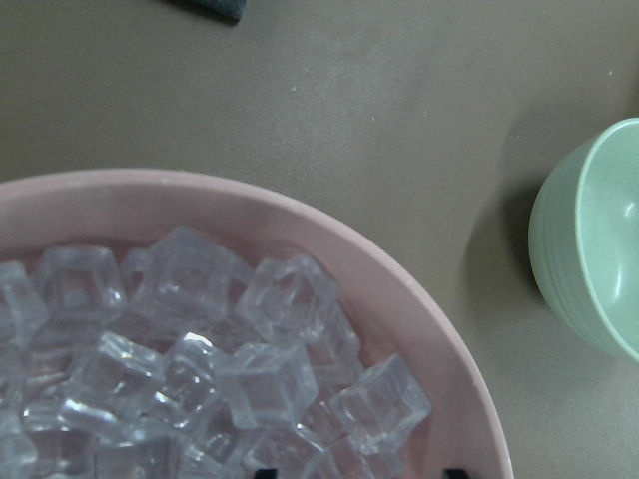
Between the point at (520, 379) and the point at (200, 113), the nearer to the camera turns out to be the point at (200, 113).
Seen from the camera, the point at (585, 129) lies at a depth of 31.4 cm.
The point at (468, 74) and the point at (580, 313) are 15.2 cm apart.
